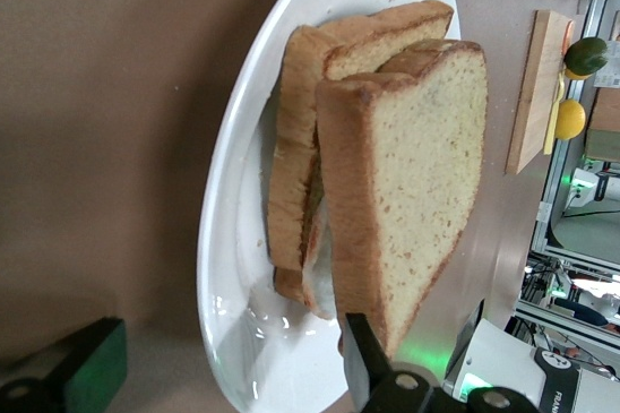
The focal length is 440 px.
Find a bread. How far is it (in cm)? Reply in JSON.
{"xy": [399, 128], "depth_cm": 15.3}
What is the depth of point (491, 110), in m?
0.51
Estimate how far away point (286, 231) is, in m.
0.17
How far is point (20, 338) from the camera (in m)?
0.12
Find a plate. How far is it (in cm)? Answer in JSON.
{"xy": [276, 363], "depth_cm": 20.5}
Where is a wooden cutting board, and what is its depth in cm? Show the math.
Pixel: (553, 27)
Edge pixels: (525, 165), (556, 12)
Apparent size = sqrt((556 - 525)^2 + (165 - 12)^2) = 156 px
Actual size: about 23.6 cm
Distance from the camera = focal length * actual size / apparent size = 440 * 23.6 / 156 = 66.6 cm
